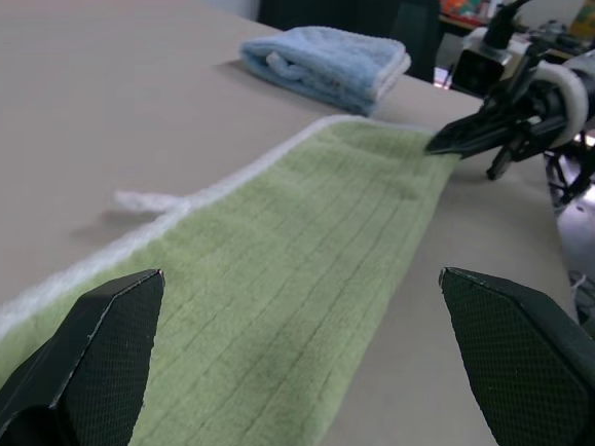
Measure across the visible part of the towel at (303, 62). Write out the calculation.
Real span: about 16.5 cm
Endpoints: (241, 51), (395, 80)
Span in the image = sqrt((395 - 241)^2 + (80 - 51)^2) = 157 px
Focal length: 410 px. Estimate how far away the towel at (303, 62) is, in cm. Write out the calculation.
Depth = focal length * real span / span in the image = 410 * 16.5 / 157 = 43.1 cm
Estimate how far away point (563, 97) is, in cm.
31.1
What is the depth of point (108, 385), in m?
0.068
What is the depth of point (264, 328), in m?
0.162
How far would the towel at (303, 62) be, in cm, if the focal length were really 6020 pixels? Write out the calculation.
Depth = focal length * real span / span in the image = 6020 * 16.5 / 157 = 632.7 cm
